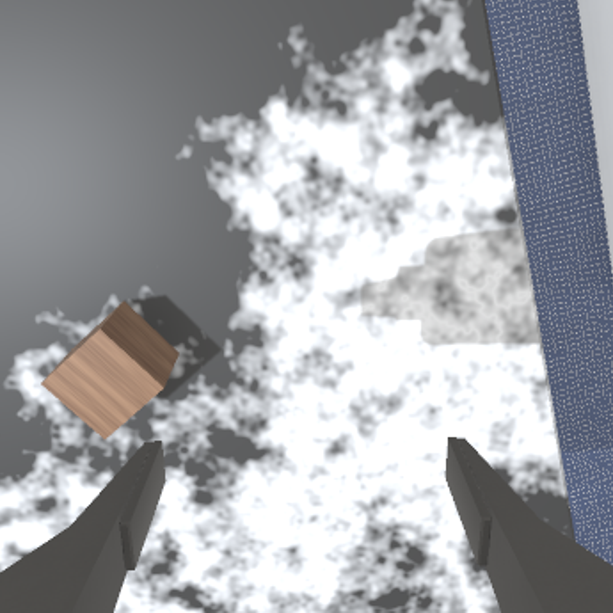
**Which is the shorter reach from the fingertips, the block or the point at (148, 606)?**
The block.

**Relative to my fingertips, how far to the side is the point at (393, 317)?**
1.6 in to the right.

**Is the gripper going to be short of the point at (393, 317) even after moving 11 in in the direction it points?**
No.

